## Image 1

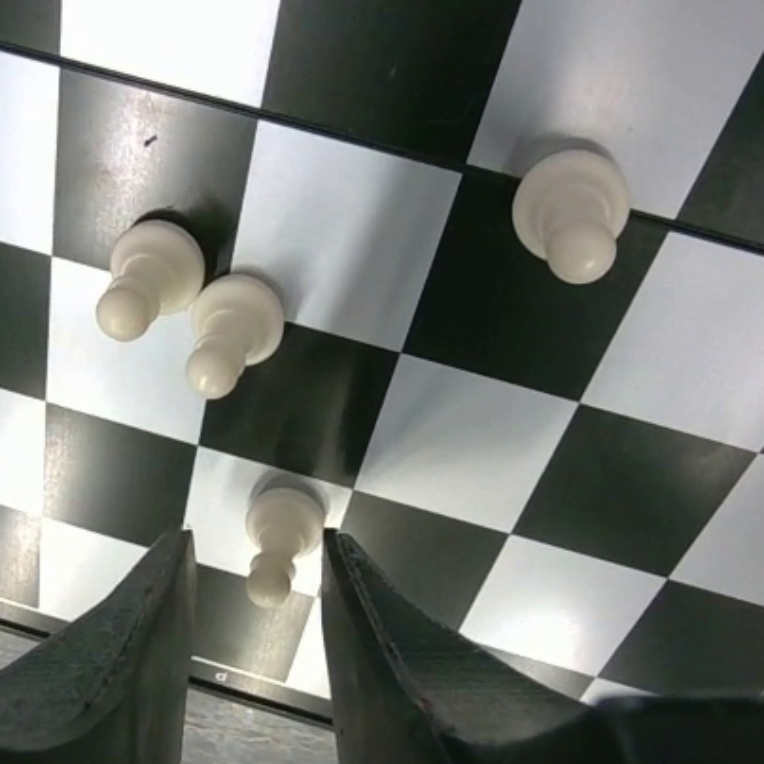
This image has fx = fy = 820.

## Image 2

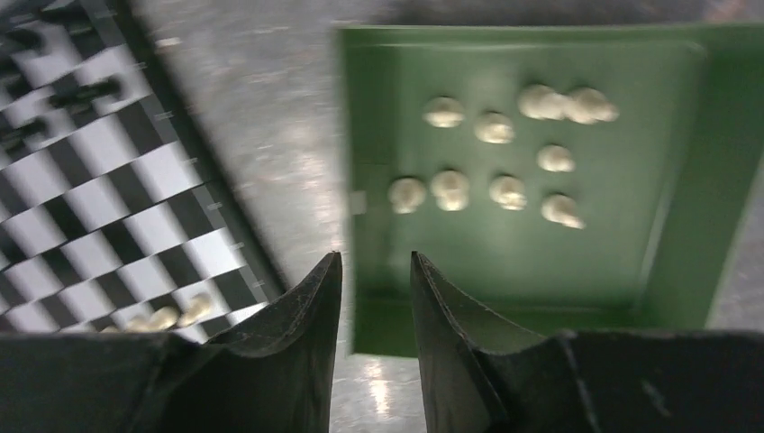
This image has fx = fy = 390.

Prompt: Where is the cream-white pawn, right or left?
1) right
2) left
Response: 1

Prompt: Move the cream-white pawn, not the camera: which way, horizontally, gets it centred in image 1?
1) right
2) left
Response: 1

